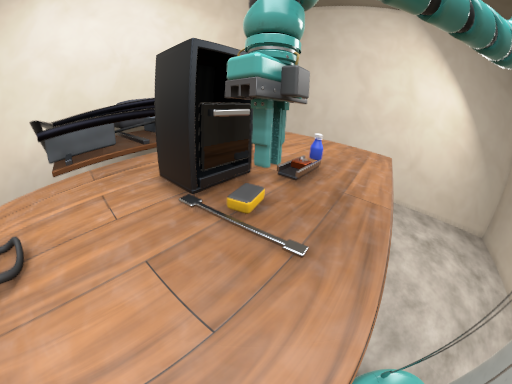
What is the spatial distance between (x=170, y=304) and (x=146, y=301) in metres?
0.030

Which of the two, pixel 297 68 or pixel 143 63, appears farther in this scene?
pixel 143 63

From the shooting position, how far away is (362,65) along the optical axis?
6.409ft

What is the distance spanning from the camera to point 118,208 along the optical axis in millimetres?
339

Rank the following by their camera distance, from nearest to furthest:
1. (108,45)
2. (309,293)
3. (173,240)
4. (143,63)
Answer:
(309,293) < (173,240) < (108,45) < (143,63)

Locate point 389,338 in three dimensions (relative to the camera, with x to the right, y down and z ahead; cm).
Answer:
(74.8, 82.1, 70.6)

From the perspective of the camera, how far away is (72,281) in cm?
16.4

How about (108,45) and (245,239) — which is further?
(108,45)

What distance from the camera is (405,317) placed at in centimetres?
80.5

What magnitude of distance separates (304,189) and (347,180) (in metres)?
0.187

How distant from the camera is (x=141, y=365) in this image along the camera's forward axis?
0.108 metres

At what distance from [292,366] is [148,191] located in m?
0.438

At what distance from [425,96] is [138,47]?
3.167 m

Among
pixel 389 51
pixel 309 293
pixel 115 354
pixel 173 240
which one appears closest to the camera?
pixel 115 354

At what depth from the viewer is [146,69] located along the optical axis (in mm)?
1379

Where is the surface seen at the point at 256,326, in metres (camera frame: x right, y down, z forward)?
(0.001, 0.137, 0.168)

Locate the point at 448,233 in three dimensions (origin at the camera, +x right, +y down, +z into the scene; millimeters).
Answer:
(2399, 517, 1582)

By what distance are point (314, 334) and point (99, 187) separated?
56.8 centimetres

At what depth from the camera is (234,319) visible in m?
0.174

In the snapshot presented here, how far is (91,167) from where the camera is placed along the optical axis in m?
1.289

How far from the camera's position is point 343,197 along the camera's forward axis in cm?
45.6

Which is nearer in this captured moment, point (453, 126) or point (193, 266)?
point (193, 266)

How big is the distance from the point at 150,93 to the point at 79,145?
1.201 metres
